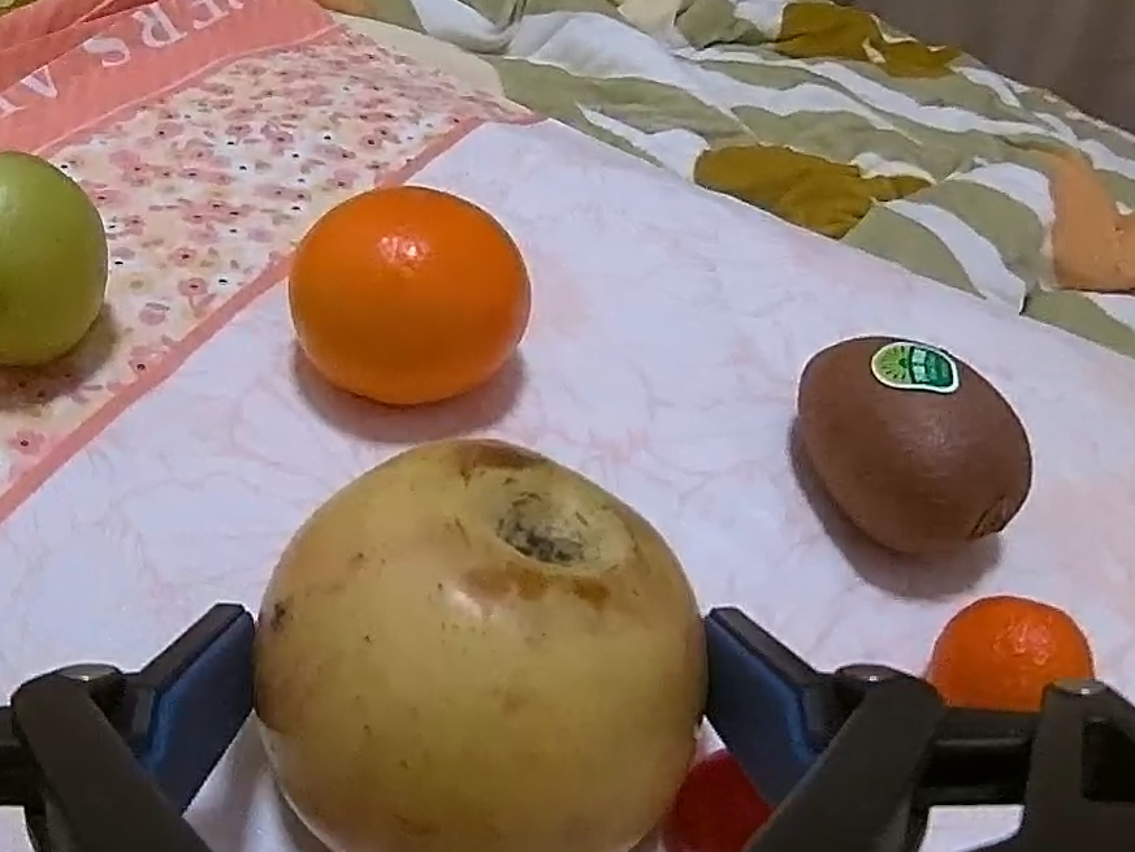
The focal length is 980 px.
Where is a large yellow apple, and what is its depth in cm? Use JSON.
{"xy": [475, 636], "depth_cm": 10.8}
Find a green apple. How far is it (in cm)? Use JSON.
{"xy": [5, 254], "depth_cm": 20.2}
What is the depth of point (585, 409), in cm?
24.0
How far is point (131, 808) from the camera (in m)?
0.070
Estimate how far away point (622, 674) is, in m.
0.111
